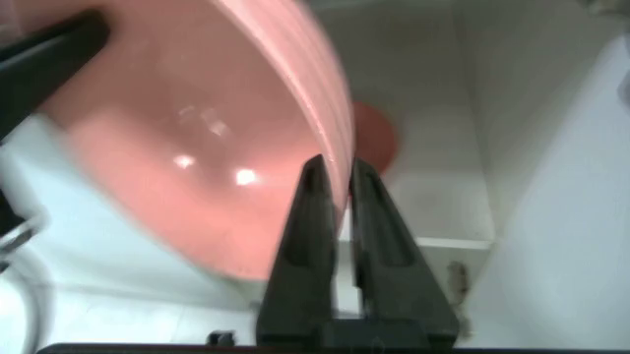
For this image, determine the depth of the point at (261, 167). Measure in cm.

18.4

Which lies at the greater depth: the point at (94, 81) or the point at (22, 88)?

point at (94, 81)

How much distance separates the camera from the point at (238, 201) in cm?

18.8

